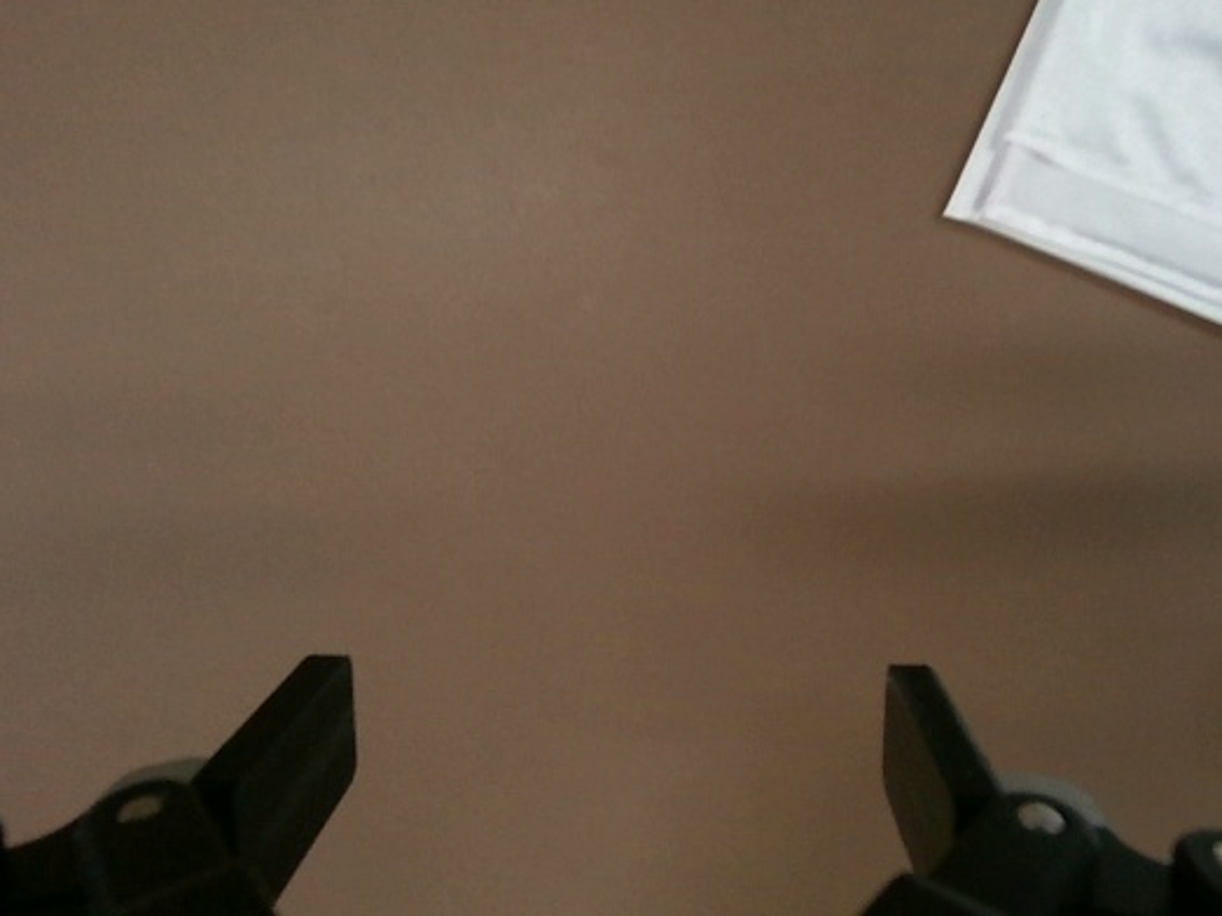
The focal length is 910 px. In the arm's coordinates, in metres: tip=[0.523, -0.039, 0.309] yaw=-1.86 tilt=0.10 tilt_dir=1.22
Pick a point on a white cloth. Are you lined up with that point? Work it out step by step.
White cloth: at (1202, 127)
Spot straight below the gripper: (717, 434)
Error right in the picture ≈ 0.238 m
Error up in the picture ≈ 0.148 m
Picture right, in the arm's axes = (cos(yaw), sin(yaw)) = (cos(-1.86), sin(-1.86)) = (-0.285, -0.958)
Picture up, in the arm's axes = (-sin(yaw), cos(yaw)) = (0.958, -0.285)
Move = error right * picture right + error up * picture up = 0.238 * (-0.285, -0.958) + 0.148 * (0.958, -0.285) = (0.074, -0.270) m
Target = tip + move = (0.523, -0.039) + (0.074, -0.270) = (0.597, -0.309) m
Length of the move = sqrt(0.074^2 + (-0.270)^2) = 0.280 m
Lined up (within 0.02 m)? 0.280 >= 0.02, so no
